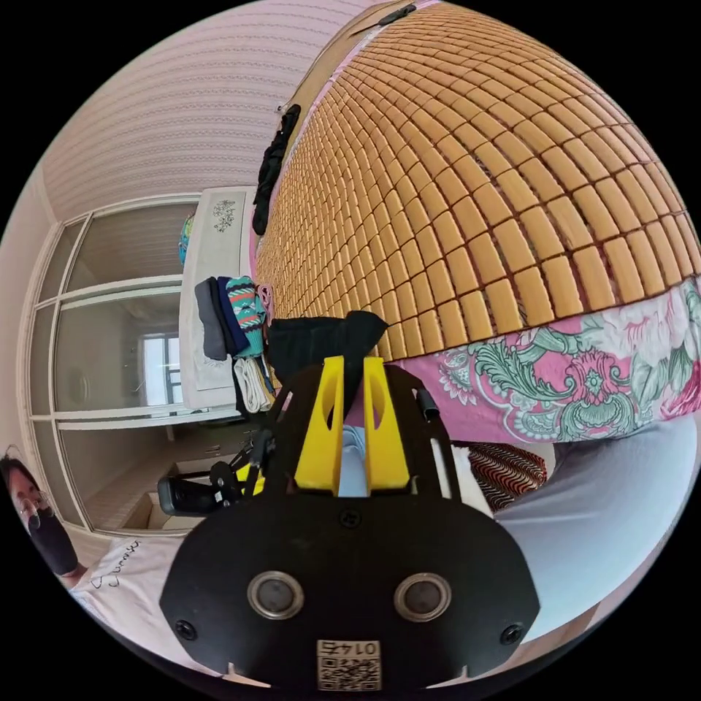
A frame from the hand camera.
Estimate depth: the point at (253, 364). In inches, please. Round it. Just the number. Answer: 35
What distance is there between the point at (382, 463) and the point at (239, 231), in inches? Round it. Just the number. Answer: 70
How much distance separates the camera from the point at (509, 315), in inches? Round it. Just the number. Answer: 5
